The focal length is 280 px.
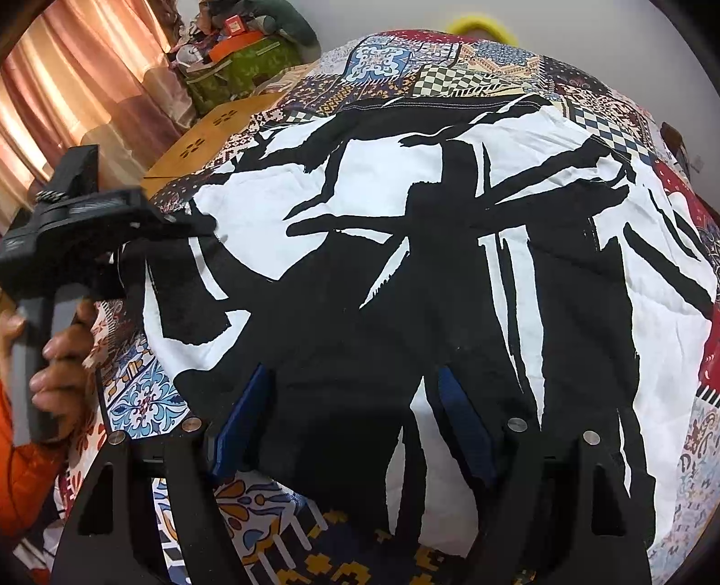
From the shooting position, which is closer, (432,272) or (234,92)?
(432,272)

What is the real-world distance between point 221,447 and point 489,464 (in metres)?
0.070

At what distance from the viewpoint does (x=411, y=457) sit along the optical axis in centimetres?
8.3

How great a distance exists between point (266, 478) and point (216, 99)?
1.784 m

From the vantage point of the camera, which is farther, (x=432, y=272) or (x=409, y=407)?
(x=432, y=272)

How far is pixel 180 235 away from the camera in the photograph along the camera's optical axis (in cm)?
16.1

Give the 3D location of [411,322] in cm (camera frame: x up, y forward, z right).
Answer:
(-1.2, 11.1, 2.0)

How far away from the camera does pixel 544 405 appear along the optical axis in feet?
0.270

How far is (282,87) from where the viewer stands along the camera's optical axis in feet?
2.206

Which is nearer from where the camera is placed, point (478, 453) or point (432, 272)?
point (478, 453)

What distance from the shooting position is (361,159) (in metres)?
0.170

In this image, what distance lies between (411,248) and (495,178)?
2.52 inches

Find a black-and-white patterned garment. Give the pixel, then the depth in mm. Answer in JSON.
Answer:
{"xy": [358, 216], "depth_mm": 149}

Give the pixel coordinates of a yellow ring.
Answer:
(477, 22)

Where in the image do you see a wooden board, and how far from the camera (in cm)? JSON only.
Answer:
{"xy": [208, 128], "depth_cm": 59.5}

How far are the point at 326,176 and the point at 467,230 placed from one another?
101mm

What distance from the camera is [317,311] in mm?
124

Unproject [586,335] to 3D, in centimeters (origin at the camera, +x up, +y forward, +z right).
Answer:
(-1.7, 8.8, 9.5)

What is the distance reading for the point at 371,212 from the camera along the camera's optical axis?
14.8 cm

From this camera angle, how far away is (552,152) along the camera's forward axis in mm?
131

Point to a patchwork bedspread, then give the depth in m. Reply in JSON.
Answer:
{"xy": [381, 60], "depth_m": 0.409}
